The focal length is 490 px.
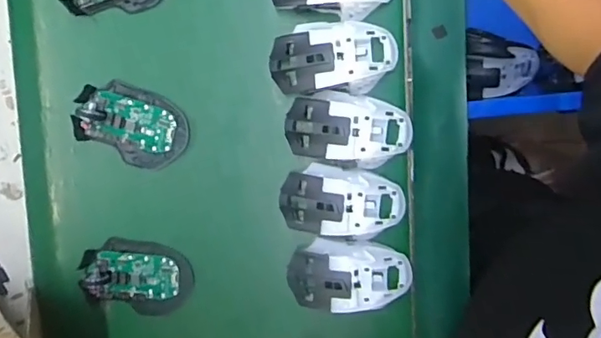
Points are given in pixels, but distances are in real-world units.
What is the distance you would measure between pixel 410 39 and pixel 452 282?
233 millimetres

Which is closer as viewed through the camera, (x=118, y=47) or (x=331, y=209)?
(x=331, y=209)

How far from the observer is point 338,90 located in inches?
18.07

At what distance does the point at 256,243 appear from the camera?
19.68 inches

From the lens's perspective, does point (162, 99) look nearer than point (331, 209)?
No

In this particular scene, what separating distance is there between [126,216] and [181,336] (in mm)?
137

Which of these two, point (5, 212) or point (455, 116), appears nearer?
point (455, 116)

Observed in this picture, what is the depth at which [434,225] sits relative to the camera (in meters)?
0.47

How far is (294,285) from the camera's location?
1.569 feet

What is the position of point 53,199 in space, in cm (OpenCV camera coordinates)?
(-26.1, 3.2, 51.7)

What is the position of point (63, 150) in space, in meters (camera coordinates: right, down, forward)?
(-0.246, -0.020, 0.507)

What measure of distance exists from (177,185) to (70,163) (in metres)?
0.12

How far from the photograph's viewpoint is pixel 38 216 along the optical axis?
52.2 centimetres

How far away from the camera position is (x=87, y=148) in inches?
19.59

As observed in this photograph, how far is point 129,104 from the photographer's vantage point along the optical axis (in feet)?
1.61

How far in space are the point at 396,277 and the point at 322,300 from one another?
0.07 metres

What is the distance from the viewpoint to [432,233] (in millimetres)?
469

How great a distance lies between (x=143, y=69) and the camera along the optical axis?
489 millimetres

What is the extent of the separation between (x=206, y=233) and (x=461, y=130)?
270 mm

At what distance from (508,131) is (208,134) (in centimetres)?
80.1

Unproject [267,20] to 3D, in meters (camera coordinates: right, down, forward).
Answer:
(-0.032, -0.144, 0.474)
